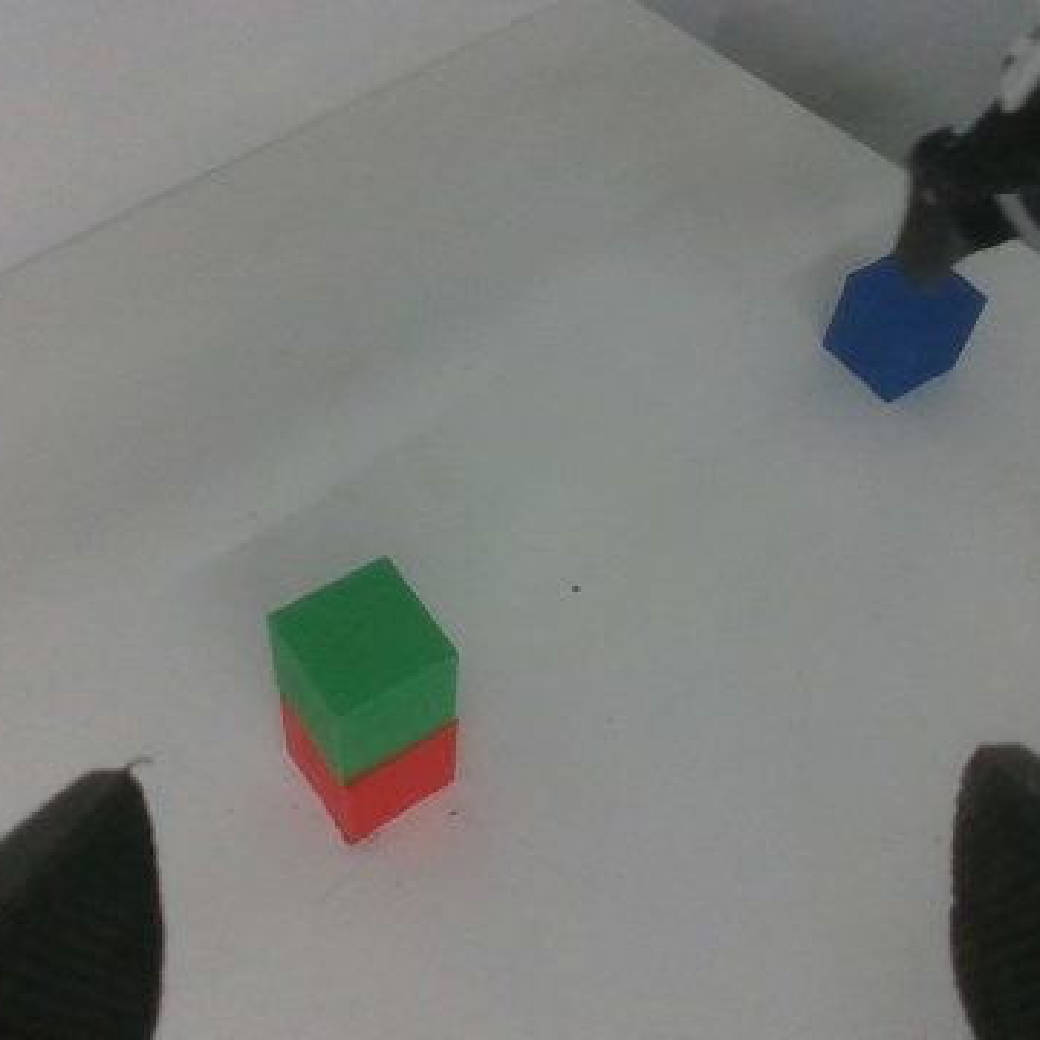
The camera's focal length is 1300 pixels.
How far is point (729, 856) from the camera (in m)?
0.523
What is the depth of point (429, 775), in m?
0.517
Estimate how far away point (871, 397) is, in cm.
66.3
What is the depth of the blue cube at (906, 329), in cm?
64.5
